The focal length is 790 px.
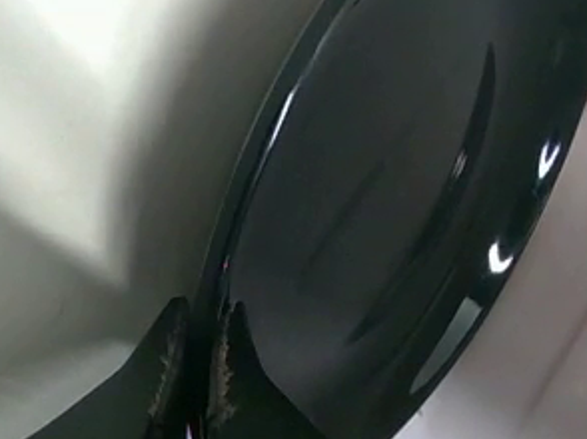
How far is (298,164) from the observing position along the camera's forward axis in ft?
0.48

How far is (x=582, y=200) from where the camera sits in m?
0.24

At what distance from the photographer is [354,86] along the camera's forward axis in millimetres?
150

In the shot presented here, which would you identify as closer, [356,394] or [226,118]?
[226,118]

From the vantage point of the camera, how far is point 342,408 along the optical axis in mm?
197

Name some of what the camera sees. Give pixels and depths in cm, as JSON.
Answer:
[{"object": "black plate", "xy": [414, 140], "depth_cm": 18.0}]

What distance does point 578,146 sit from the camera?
252mm

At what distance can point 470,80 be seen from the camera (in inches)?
7.34

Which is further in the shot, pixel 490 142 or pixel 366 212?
pixel 490 142

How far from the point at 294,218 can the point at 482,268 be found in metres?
0.09

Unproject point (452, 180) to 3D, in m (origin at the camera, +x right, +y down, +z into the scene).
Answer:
(0.040, -0.010, 0.204)

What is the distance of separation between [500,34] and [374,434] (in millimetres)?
104

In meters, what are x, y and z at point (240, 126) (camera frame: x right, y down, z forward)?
(-0.009, -0.016, 0.137)

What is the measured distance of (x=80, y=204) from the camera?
0.12m

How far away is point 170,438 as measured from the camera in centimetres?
8.3

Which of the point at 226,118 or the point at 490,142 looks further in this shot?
the point at 490,142

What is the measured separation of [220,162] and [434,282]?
97 millimetres

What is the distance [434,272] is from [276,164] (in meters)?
0.09
